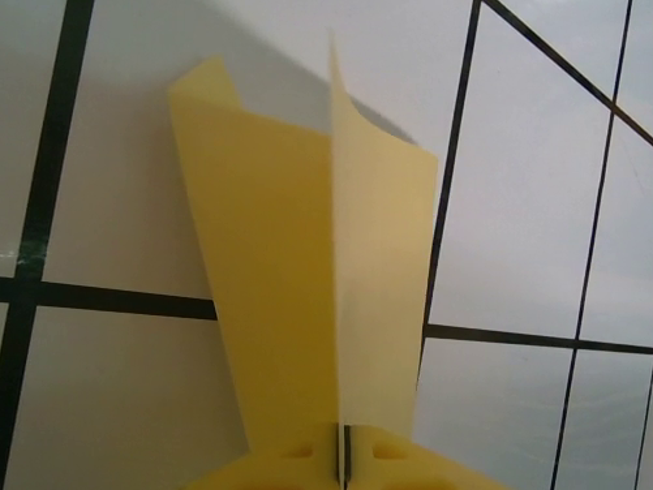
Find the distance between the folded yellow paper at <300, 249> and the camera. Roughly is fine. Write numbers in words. eleven centimetres
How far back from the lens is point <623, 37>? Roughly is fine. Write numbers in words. twenty-two centimetres
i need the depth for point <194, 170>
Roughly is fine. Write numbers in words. ten centimetres
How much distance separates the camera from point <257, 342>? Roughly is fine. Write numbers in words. eleven centimetres
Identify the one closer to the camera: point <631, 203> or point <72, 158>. point <72, 158>
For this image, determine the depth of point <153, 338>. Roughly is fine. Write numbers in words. ten centimetres
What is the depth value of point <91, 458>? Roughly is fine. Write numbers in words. nine centimetres
